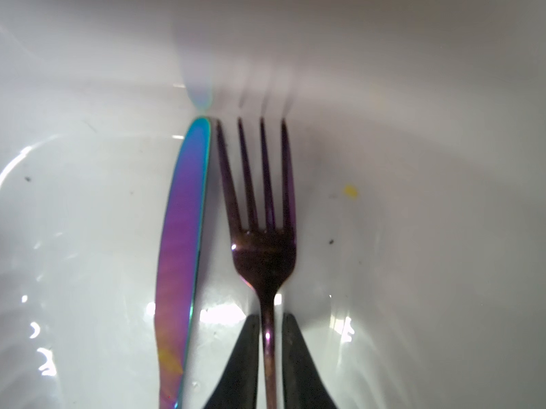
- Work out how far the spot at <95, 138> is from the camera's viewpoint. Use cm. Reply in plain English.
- The camera sees the spot at <95, 138> at a depth of 7.2 cm.
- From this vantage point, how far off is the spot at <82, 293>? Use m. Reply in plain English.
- The camera is separated from the spot at <82, 293> by 0.091 m.
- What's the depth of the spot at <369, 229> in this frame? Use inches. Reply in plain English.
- The range from the camera to the spot at <369, 229> is 3.2 in.
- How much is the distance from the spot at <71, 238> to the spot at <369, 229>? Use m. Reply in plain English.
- Measured point to point, the spot at <71, 238> and the spot at <369, 229> are 0.107 m apart.
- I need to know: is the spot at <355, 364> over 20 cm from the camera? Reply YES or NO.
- NO
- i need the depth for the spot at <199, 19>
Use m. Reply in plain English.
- The spot at <199, 19> is at a depth of 0.063 m.
